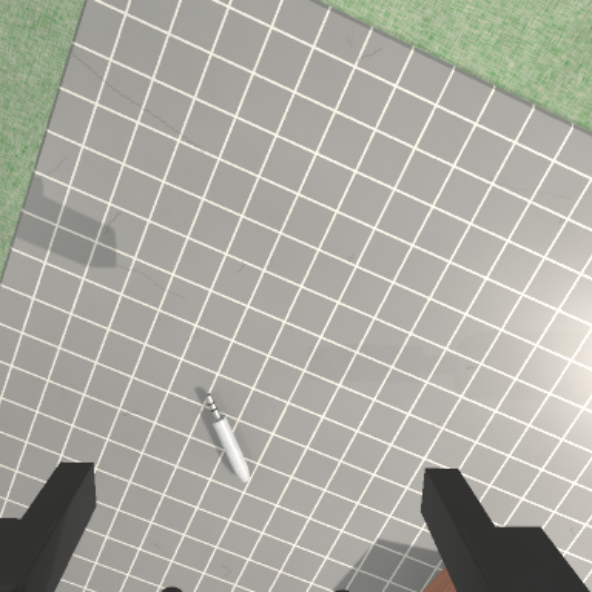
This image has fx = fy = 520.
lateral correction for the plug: Left
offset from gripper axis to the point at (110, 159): Left by 67 mm, up by 98 mm
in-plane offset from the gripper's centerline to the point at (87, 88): Left by 75 mm, up by 127 mm
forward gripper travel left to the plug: 93 mm
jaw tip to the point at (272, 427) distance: 106 mm
